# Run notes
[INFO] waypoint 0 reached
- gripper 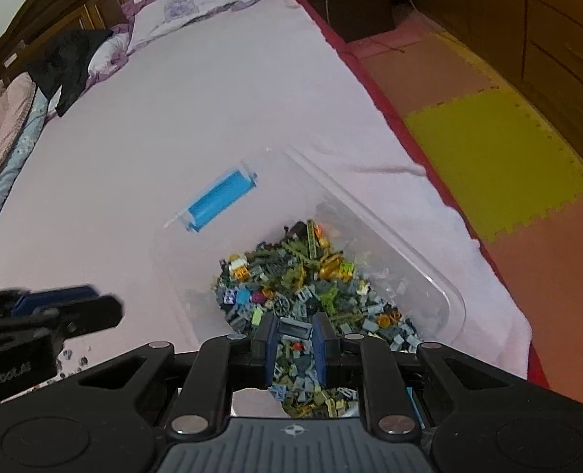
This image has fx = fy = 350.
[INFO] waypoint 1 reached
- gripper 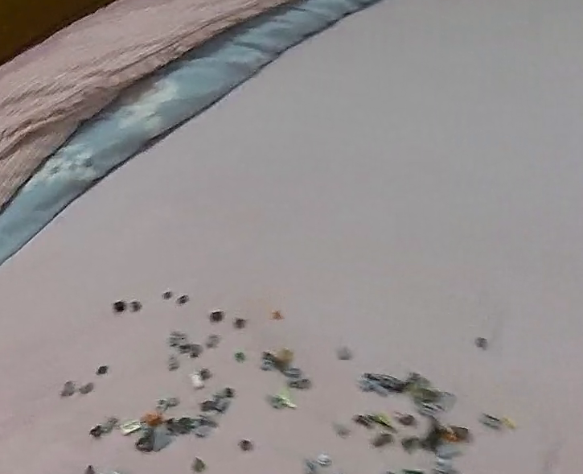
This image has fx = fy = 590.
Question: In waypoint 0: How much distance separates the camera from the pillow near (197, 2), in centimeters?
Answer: 136.6

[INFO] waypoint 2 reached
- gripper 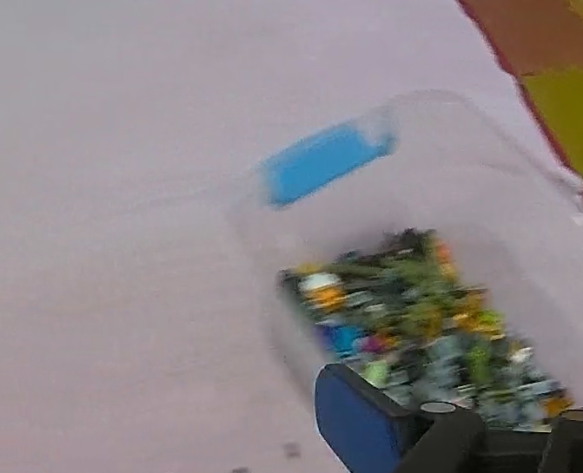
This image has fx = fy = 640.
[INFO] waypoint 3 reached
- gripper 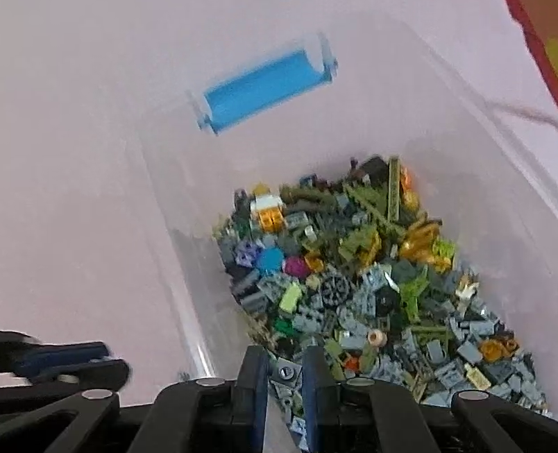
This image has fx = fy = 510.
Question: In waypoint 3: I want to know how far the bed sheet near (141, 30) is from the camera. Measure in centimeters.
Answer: 63.3

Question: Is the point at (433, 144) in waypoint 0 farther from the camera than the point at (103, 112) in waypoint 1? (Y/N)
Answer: Y

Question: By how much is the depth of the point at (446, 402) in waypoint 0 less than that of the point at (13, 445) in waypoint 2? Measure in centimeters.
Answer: 35.8

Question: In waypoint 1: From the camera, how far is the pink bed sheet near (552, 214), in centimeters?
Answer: 62.2

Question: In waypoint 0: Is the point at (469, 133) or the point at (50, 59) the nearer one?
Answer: point at (469, 133)

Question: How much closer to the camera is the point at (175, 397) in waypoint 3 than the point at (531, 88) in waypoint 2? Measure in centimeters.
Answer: 129.0

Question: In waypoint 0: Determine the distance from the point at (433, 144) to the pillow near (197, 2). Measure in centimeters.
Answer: 125.9

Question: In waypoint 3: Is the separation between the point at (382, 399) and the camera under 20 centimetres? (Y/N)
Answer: Y

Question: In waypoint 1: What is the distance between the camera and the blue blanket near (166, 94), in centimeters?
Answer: 97.0

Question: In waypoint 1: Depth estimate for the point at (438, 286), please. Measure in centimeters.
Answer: 56.5

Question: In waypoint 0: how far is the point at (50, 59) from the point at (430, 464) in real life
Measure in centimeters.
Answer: 215.7

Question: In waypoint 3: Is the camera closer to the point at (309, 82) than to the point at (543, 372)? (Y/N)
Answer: N

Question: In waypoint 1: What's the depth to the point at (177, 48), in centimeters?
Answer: 99.4

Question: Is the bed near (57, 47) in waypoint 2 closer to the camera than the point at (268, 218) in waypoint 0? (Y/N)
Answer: N

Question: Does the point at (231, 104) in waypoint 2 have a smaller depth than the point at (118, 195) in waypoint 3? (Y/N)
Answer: N

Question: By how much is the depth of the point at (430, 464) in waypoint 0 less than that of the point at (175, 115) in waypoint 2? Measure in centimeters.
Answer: 59.1

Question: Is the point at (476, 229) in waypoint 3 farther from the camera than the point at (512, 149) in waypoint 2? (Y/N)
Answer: N

